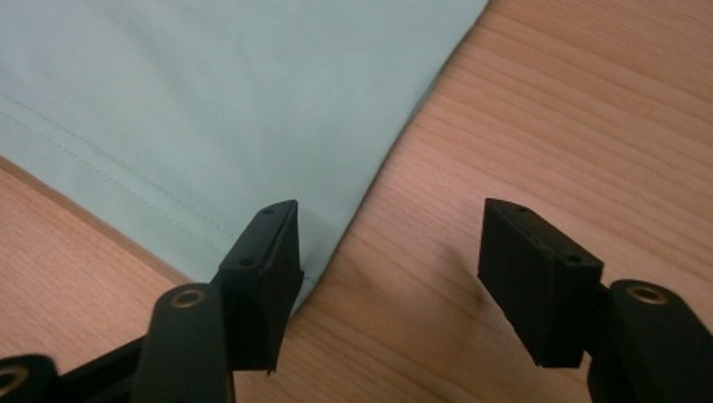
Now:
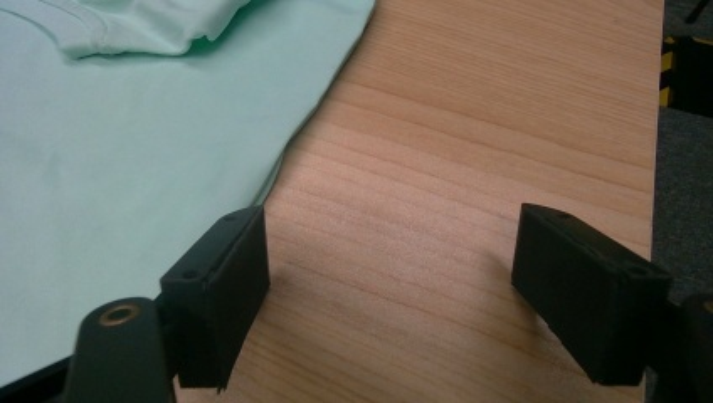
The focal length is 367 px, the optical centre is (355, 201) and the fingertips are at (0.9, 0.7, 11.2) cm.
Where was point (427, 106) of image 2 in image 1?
[574, 48]
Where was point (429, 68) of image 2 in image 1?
[576, 12]
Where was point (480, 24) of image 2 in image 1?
out of view
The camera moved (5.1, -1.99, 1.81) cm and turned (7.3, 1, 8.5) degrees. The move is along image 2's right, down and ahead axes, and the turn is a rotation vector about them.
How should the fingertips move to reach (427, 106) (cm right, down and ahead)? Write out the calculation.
In image 1: (574, 48)
Lens distortion: small
Without the rotation = (574, 48) rotated by (-7.3, -1, -8.5) degrees = (535, 73)
Parallax in x = 535 − 427 = 108 px
Pixels from centre = 535 − 355 = 180 px
Depth = (focal length × move right − pixels from centre × move ahead) ÷ parallax = (367 × 5.1 − 180 × 1.81) ÷ 108 = (1871.7 − 325.8) ÷ 108 = 1545.9 ÷ 108 = 14.3 cm
Right of the camera = (x − centre x) × depth ÷ focal length = (427 − 355) × 14.3 ÷ 367 = 2.8 cm
Down from the camera = (y − centre y) × depth ÷ focal length = (106 − 201) × 14.3 ÷ 367 = -3.7 cm
From the fingertips = (right, down, depth) − fingertips = (2.8, -3.7, 14.3) − (0.9, 0.7, 11.2) = (1.9, -4.4, 3.1) cm
Between the fingers? no
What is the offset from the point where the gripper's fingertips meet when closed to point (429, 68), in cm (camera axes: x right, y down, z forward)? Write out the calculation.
In image 1: (576, 12)
Lens distortion: small
Without the rotation = (576, 12) rotated by (-7.3, -1, -8.5) degrees = (530, 42)
Parallax in x = 530 − 429 = 101 px
Pixels from centre = 530 − 355 = 175 px
Depth = (focal length × move right − pixels from centre × move ahead) ÷ parallax = (367 × 5.1 − 175 × 1.81) ÷ 101 = (1871.7 − 316.75) ÷ 101 = 1554.95 ÷ 101 = 15.4 cm
Right of the camera = (x − centre x) × depth ÷ focal length = (429 − 355) × 15.4 ÷ 367 = 3.1 cm
Down from the camera = (y − centre y) × depth ÷ focal length = (68 − 201) × 15.4 ÷ 367 = -5.6 cm
From the fingertips = (right, down, depth) − fingertips = (3.1, -5.6, 15.4) − (0.9, 0.7, 11.2) = (2.2, -6.3, 4.2) cm
Between the fingers? no
